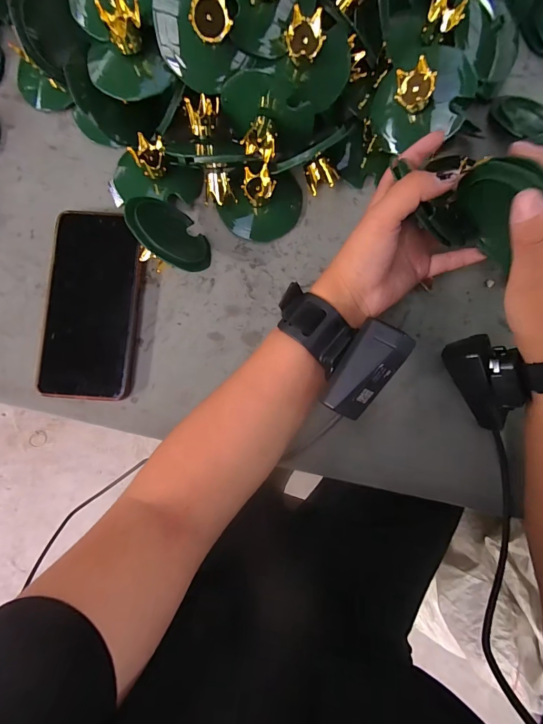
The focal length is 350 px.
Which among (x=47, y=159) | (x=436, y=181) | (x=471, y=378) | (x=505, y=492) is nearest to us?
(x=436, y=181)

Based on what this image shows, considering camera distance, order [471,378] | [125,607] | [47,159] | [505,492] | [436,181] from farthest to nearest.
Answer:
[47,159], [505,492], [471,378], [436,181], [125,607]

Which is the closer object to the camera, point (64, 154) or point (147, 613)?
point (147, 613)

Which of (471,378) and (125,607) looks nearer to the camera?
(125,607)

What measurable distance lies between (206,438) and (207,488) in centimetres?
3.3

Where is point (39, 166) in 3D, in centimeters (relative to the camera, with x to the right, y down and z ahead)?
(-21.8, -18.4, 32.5)

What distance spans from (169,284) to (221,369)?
91mm

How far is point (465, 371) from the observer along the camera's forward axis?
10.33 inches

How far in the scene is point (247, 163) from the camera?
0.953 ft

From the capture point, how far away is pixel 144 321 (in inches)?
12.19

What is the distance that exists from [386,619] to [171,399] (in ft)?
1.223

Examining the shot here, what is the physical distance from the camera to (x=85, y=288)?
30.8 centimetres

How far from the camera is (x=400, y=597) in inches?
16.21

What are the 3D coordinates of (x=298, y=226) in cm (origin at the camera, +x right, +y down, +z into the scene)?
(2.5, -12.6, 32.2)

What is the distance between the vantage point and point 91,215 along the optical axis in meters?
0.316

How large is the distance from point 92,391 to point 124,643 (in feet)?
0.619

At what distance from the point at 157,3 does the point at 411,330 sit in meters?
0.359

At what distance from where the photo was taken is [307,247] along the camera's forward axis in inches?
12.57

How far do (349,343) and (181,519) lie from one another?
6.52 inches

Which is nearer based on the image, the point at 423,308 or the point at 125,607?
the point at 125,607

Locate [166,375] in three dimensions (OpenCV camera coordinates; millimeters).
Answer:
(-93, 12, 305)

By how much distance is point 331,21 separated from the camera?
0.268 meters

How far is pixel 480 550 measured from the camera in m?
0.581
